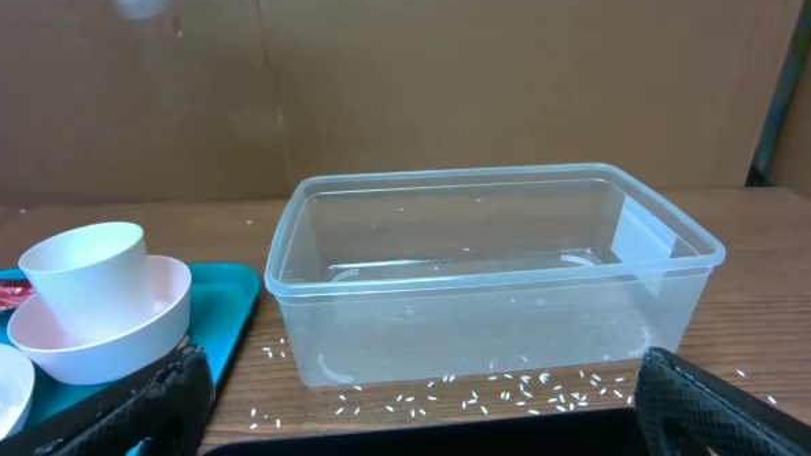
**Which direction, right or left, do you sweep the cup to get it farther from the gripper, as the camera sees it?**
left

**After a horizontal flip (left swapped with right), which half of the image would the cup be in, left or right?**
right

